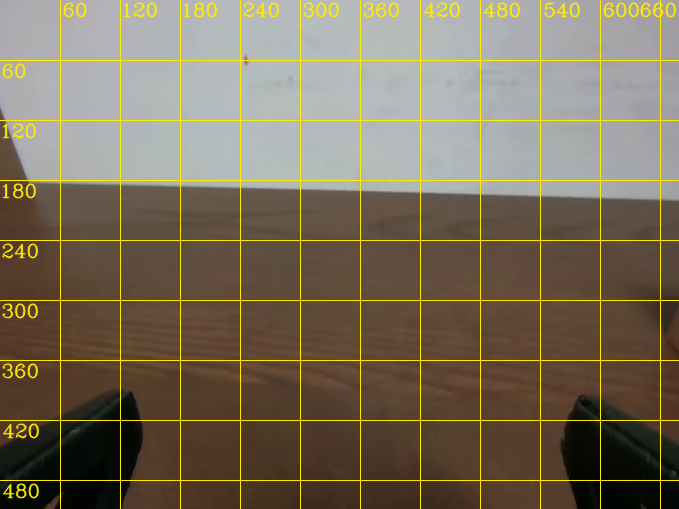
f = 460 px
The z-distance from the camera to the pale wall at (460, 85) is 21.7 inches.
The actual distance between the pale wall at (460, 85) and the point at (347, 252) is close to 10.0 inches.
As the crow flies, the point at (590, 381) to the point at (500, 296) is 4.3 inches.
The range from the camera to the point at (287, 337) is 14.7 inches.
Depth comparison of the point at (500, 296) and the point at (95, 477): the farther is the point at (500, 296).
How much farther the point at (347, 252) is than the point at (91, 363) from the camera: 5.2 inches.
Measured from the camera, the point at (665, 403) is 11.8 inches away.
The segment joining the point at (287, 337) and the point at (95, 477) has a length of 11.4 inches.
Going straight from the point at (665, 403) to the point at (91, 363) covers 16.3 inches.
